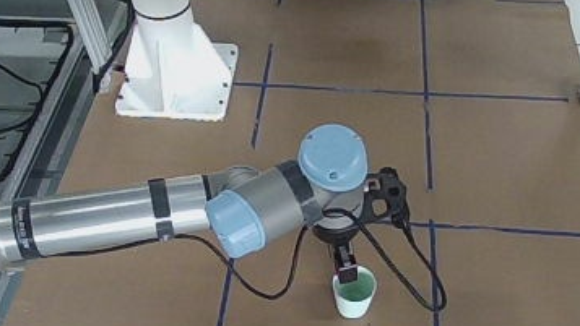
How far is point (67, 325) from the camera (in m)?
1.11
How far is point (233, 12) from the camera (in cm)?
164.7
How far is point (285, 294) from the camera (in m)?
1.14
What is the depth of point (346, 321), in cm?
111.3
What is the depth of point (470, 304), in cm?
113.3
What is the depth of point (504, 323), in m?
1.11
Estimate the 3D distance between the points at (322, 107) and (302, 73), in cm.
12.9
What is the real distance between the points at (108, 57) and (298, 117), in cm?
47.3
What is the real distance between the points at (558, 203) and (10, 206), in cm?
103.6
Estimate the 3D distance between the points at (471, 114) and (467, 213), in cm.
30.4
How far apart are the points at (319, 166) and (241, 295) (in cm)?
53.7
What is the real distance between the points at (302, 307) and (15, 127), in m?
1.85
